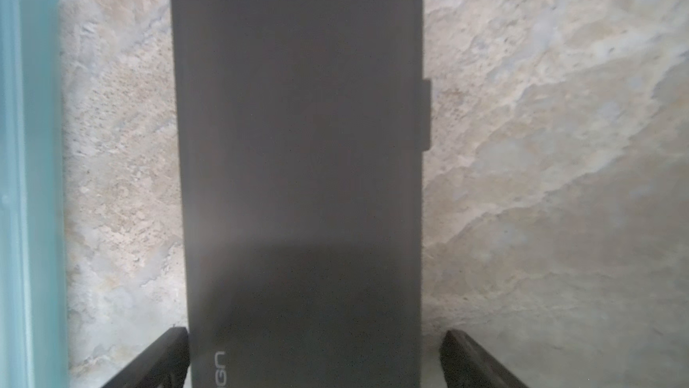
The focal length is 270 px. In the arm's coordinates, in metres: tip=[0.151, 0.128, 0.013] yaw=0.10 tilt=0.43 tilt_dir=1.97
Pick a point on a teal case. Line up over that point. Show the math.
Teal case: pixel (6, 258)
Going straight down, the gripper lands at: (320, 322)
Error right in the image ~ -0.117 m
Error up in the image ~ 0.023 m
Image right, in the arm's axes = (cos(yaw), sin(yaw)) = (cos(0.10), sin(0.10)) = (0.995, 0.100)
Image up, in the arm's axes = (-sin(yaw), cos(yaw)) = (-0.100, 0.995)
Move = error right * image right + error up * image up = -0.117 * (0.995, 0.100) + 0.023 * (-0.100, 0.995) = (-0.119, 0.011) m
Goal = tip + move = (0.151, 0.128) + (-0.119, 0.011) = (0.032, 0.139) m
Distance to move = sqrt((-0.119)**2 + 0.011**2) = 0.120 m
Lined up already (within 0.02 m)? 0.120 >= 0.02, so no
